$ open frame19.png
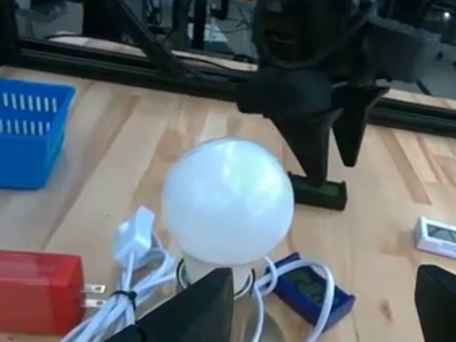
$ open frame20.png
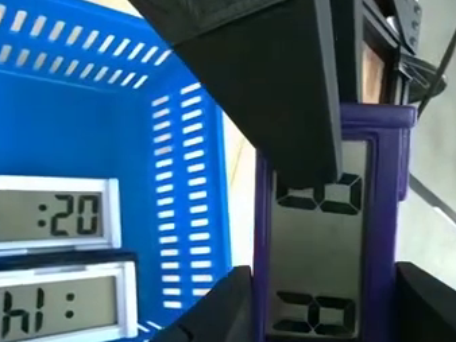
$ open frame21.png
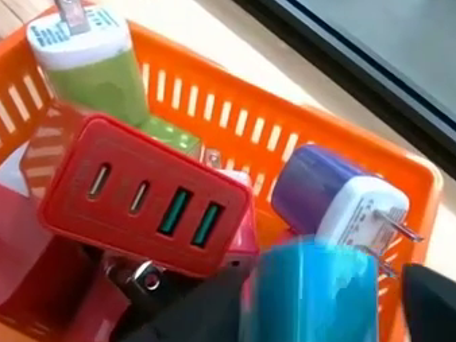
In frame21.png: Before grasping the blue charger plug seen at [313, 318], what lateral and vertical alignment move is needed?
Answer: 0.5 cm to the left and 0.5 cm down
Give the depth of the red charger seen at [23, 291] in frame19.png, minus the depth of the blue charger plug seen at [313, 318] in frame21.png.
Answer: 13.7 cm
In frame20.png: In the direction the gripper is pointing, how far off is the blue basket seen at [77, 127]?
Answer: 13.1 cm
